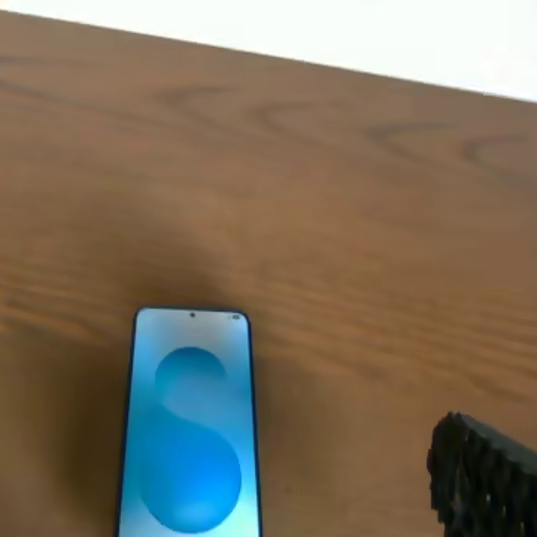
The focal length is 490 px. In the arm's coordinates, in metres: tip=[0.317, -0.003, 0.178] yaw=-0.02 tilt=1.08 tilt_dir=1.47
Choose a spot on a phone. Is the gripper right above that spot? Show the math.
Phone: pixel (190, 375)
Where the gripper would land: below the image
Error right in the image ≈ 0.020 m
Error up in the image ≈ 0.090 m
Image right, in the arm's axes = (cos(yaw), sin(yaw)) = (cos(-0.02), sin(-0.02)) = (1.000, -0.020)
Image up, in the arm's axes = (-sin(yaw), cos(yaw)) = (0.020, 1.000)
Move = error right × image right + error up × image up = 0.020 × (1.000, -0.020) + 0.090 × (0.020, 1.000) = (0.022, 0.090) m
New position = tip + move = (0.317, -0.003) + (0.022, 0.090) = (0.339, 0.087) m
Length of the move = √(0.022² + 0.090²) = 0.093 m
Lined up (within 0.02 m)? 0.093 ≥ 0.02, so no
